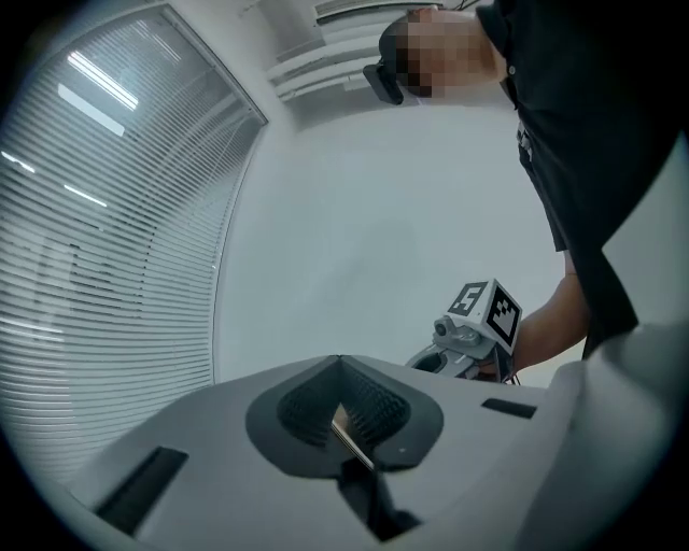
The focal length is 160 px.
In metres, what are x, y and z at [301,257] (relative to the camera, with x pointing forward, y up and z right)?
(0.797, 0.087, -0.210)

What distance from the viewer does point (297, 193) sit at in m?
0.909

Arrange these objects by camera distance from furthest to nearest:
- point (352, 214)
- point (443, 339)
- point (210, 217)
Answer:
point (352, 214) → point (210, 217) → point (443, 339)

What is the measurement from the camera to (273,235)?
854 mm

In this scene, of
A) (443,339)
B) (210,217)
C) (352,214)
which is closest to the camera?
(443,339)

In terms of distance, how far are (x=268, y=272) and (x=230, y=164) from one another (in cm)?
60.8

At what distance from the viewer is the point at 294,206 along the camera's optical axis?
0.885m

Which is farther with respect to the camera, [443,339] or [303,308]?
[303,308]

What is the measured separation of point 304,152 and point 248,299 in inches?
42.82

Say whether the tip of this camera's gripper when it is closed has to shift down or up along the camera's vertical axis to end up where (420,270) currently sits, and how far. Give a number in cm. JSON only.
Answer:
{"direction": "up", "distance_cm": 7.2}

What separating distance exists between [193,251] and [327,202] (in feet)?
2.247

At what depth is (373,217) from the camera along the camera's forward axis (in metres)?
0.776

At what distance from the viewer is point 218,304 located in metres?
0.593

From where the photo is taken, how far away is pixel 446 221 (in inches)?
27.12

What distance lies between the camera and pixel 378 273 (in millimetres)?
711

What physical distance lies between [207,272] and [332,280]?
1.800ft

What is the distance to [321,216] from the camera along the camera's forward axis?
835 millimetres

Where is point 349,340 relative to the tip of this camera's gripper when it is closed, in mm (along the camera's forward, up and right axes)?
(560, -230, 15)

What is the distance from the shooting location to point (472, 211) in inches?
26.18

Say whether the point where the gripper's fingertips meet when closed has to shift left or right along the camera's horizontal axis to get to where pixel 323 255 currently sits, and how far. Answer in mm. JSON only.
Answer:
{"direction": "left", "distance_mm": 107}

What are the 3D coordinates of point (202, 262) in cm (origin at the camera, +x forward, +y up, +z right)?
(54.4, 5.3, -57.8)

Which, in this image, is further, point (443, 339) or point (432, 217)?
point (432, 217)

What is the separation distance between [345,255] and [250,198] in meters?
0.606

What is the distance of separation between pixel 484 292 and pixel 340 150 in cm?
119.4

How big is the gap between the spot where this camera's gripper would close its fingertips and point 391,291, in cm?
60.4

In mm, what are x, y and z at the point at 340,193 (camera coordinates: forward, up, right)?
(849, 457, -18)

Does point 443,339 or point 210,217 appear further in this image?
point 210,217
